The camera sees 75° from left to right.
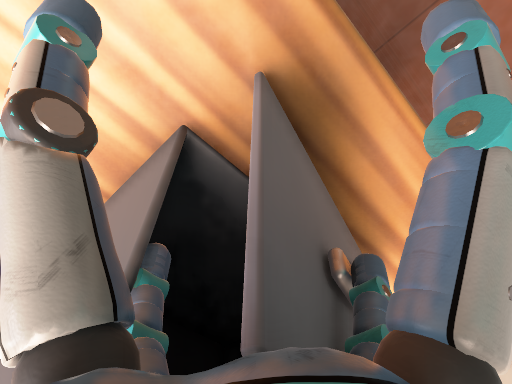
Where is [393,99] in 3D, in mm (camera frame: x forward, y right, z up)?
(221, 91, 61)

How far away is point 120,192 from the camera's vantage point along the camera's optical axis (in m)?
0.251

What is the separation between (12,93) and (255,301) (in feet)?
0.219

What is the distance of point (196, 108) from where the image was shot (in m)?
0.226

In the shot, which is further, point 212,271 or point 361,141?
point 212,271

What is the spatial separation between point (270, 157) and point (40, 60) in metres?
0.091

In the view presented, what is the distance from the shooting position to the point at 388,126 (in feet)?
0.761

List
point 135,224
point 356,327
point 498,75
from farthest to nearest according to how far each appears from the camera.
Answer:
point 135,224 > point 356,327 > point 498,75

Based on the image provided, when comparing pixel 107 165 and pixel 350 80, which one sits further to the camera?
pixel 107 165

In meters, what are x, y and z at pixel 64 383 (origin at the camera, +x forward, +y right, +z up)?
(0.037, -0.021, -0.021)

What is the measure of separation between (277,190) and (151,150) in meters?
0.147

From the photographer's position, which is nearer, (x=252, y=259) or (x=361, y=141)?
(x=252, y=259)

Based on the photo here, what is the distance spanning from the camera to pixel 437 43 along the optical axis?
8.0 centimetres

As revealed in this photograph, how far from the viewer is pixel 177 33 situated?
195mm

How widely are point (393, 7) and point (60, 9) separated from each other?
0.933m

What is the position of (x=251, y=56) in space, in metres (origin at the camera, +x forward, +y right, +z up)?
(0.203, -0.003, 0.083)

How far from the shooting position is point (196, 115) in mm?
229

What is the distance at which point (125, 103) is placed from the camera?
0.224 metres

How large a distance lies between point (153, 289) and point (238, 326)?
0.291 metres

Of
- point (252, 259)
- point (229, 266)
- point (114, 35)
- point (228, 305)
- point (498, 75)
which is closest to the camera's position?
point (498, 75)

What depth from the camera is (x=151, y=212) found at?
16.3 centimetres

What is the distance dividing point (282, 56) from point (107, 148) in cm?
14.3

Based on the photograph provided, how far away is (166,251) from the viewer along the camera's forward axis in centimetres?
15.5
